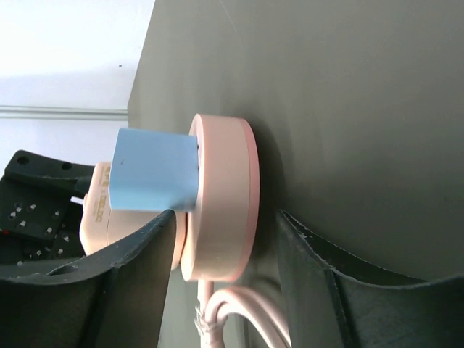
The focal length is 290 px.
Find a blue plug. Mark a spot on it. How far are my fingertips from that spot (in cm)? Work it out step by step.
Where the fingertips would meet: pixel (224, 215), depth ≈ 14.9 cm
Blue plug: pixel (156, 170), depth ≈ 13.9 cm
Forward = object depth - fingertip depth = 13.9 - 14.9 = -1.0 cm
Right of the fingertips ≈ -3.3 cm
Down from the fingertips ≈ -2.3 cm
Total distance = √(forward² + right² + down²) = √((-1.0)² + (-3.3)² + (-2.3)²) = 4.1 cm
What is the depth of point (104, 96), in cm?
81.0
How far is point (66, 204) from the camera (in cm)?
22.9
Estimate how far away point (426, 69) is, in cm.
8.3
